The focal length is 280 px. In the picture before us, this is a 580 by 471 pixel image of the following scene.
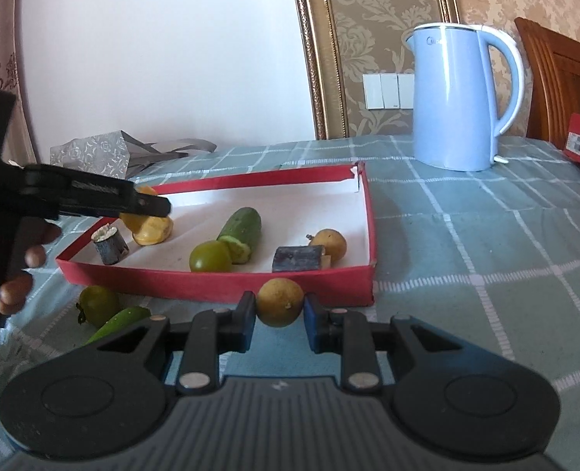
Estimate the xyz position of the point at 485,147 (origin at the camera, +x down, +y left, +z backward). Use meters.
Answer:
(-0.134, -0.306, -0.357)

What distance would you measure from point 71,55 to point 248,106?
78.6 centimetres

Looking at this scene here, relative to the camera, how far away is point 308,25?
1.791ft

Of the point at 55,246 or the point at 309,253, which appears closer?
the point at 309,253

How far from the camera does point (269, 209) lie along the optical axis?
330 mm

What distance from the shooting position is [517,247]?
206 mm

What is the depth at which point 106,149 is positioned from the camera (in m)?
0.55

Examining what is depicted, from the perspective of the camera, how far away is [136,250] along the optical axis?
0.29m

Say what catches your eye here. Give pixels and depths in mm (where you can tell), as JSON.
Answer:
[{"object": "small brownish fruit", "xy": [329, 243]}, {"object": "cucumber", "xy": [118, 323]}, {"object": "green round fruit", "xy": [97, 299], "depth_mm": 188}, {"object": "light-blue kettle", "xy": [459, 95], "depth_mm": 337}, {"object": "small round yellow fruit", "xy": [279, 301], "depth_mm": 129}, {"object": "dark stub", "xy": [110, 245], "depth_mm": 266}]

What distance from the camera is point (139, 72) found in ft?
2.40

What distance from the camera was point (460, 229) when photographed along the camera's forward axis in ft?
0.81

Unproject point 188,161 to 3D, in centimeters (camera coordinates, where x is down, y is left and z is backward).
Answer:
(-17.3, 23.7, -62.9)

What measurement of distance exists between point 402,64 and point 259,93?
0.40 meters

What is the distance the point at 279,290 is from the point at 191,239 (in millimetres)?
195

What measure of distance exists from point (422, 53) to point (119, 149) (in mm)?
639

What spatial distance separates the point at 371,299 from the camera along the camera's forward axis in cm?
18.4

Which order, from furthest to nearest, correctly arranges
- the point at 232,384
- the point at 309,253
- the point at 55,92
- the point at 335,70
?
1. the point at 55,92
2. the point at 335,70
3. the point at 309,253
4. the point at 232,384

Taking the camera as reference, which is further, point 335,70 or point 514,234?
point 335,70
